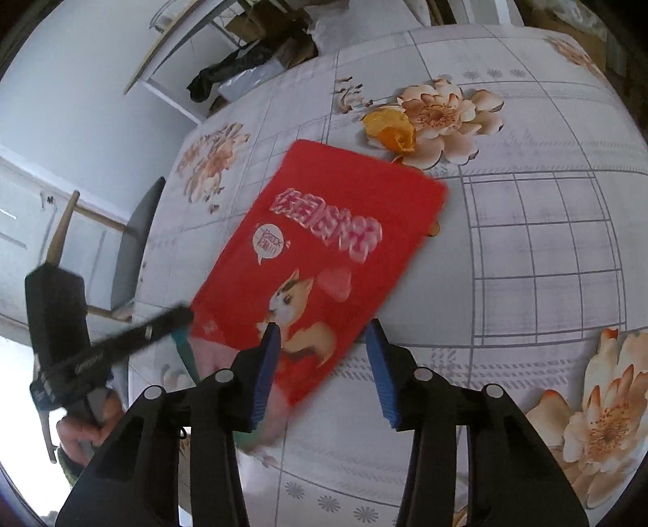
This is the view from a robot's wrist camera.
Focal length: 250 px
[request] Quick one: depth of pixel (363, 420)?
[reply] Roughly 114 millimetres.
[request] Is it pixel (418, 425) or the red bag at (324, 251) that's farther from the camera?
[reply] The red bag at (324, 251) is farther.
